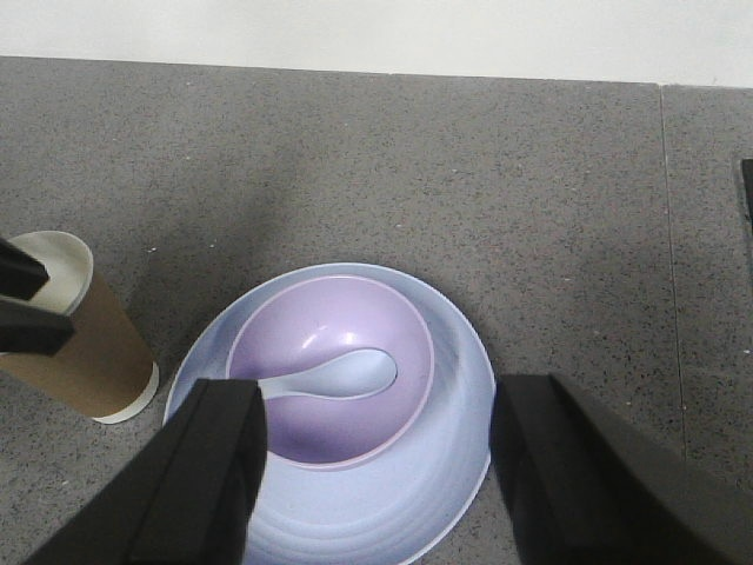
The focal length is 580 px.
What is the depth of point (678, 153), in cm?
52.1
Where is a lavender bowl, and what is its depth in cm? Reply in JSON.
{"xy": [354, 311], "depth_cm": 41.9}
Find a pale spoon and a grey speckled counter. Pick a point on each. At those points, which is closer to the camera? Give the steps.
Pale spoon: at (342, 377), depth ~ 41.5 cm
Grey speckled counter: at (471, 165), depth ~ 54.0 cm
Depths: 41.5 < 54.0
Closer: pale spoon
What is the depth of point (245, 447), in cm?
9.6
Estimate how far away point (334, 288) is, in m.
0.414
